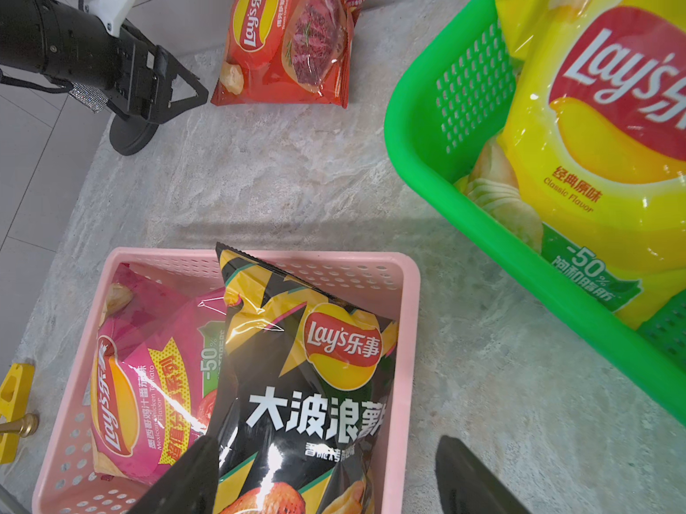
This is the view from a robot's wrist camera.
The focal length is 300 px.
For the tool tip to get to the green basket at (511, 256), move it 10 cm to the right, 2 cm up and 9 cm forward.
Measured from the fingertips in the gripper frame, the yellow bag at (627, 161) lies 14 cm to the right, 7 cm up and 9 cm forward.
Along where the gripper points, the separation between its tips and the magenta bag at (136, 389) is 11 cm.
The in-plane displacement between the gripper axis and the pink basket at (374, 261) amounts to 3 cm to the right and 0 cm up.
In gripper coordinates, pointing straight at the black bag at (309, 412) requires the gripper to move down.
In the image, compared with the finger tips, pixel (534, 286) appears higher.
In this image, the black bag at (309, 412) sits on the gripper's left.
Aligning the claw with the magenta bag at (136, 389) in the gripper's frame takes 15 cm to the left and 9 cm down.
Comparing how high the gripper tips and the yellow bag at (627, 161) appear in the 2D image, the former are lower.
